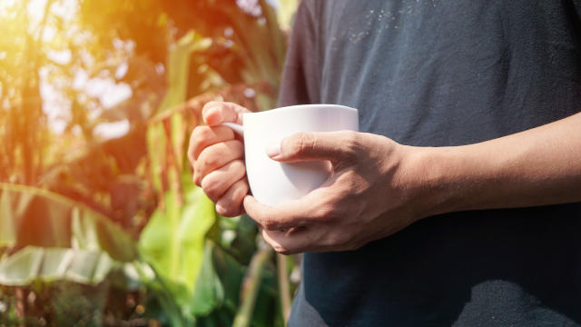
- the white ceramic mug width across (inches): 3.7
